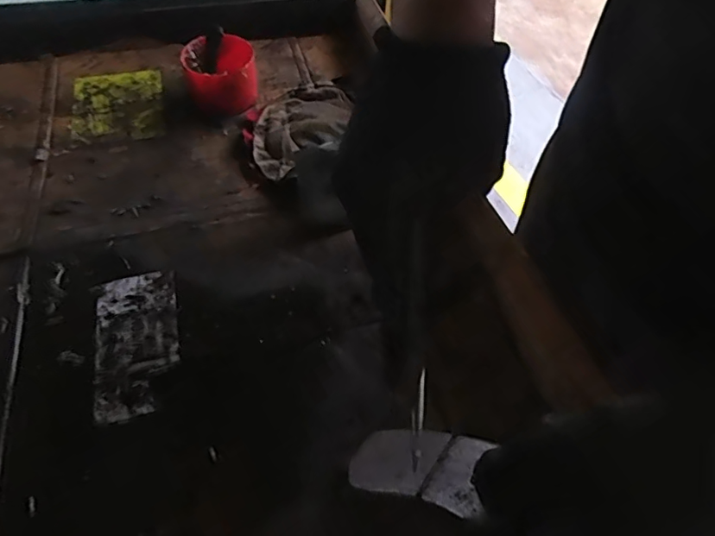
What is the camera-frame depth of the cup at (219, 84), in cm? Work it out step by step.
Edge pixels: (224, 33), (224, 116)
Physical size parallel to the image plane ≈ 8.0 cm
Size in pixels = 116 − 33 = 83 px
Focal length ≈ 530 px
Depth = focal length × physical size ÷ size in pixels = 530 × 8.0 ÷ 83 = 51.1 cm
